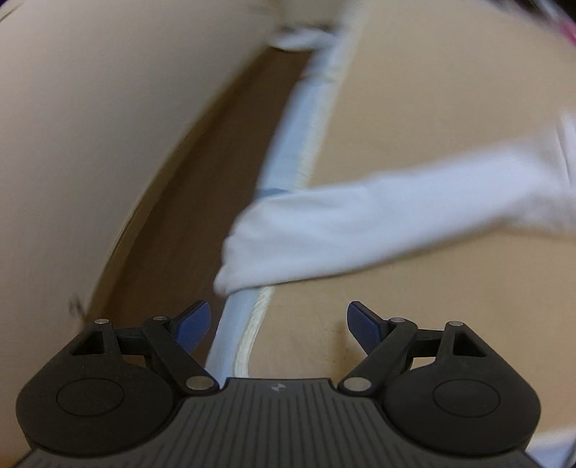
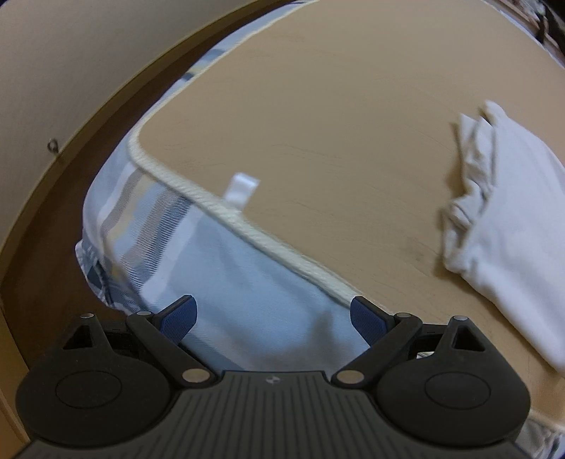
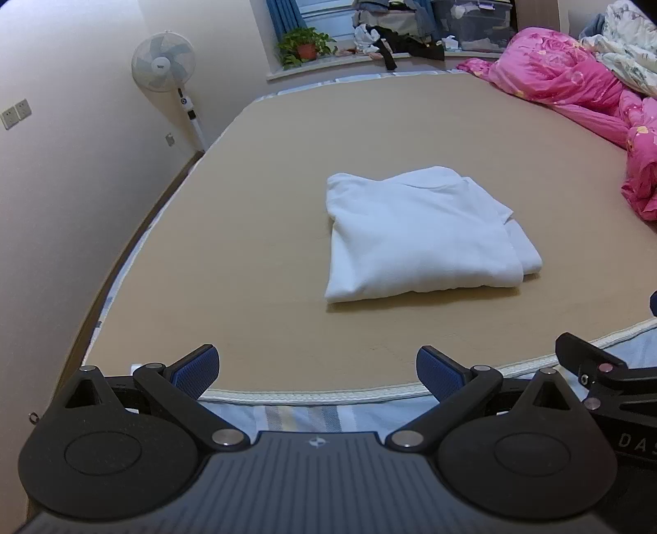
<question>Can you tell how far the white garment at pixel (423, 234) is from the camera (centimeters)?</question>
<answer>35.4 centimeters</answer>
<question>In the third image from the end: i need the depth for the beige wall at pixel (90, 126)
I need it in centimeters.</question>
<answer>78.8 centimeters</answer>
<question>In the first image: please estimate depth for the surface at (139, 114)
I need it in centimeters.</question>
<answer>96.9 centimeters</answer>
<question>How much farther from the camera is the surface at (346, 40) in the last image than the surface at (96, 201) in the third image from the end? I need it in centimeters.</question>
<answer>101.5 centimeters</answer>
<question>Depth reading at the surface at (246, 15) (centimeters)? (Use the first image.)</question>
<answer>122.6 centimeters</answer>
